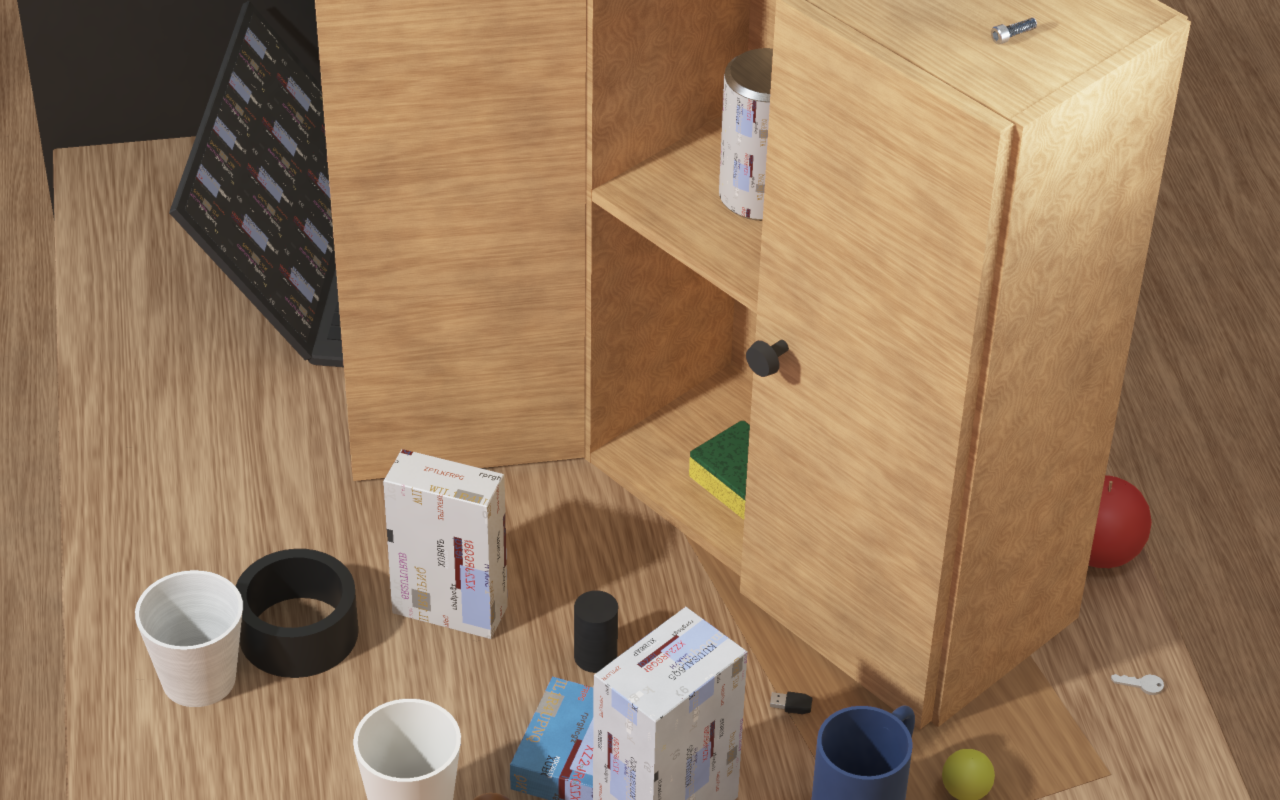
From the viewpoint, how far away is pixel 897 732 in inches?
78.90

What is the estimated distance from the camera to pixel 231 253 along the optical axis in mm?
2351

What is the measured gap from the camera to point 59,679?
3365mm

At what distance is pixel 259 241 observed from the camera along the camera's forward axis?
94.33 inches

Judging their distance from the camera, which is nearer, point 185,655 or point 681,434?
point 185,655

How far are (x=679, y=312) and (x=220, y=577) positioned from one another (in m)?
0.461

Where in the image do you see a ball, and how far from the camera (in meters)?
[968, 774], 2.038 meters

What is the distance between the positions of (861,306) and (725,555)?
389 millimetres

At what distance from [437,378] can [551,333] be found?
10.3 cm

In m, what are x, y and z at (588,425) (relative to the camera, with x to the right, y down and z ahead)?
(-0.044, 0.022, 2.299)

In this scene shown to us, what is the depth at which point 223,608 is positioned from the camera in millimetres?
2124

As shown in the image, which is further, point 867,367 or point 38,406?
point 38,406

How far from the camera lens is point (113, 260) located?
8.246 ft

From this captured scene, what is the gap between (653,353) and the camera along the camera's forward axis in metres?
2.308

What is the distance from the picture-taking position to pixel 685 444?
2.330 m

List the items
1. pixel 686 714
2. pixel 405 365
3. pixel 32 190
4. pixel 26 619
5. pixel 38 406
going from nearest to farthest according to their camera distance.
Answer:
pixel 686 714, pixel 405 365, pixel 26 619, pixel 38 406, pixel 32 190

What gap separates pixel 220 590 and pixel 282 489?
0.198 metres

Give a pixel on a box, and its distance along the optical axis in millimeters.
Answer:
(558,745), 2059 millimeters

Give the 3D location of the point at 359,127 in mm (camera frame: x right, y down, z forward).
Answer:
(-213, -207, 2050)
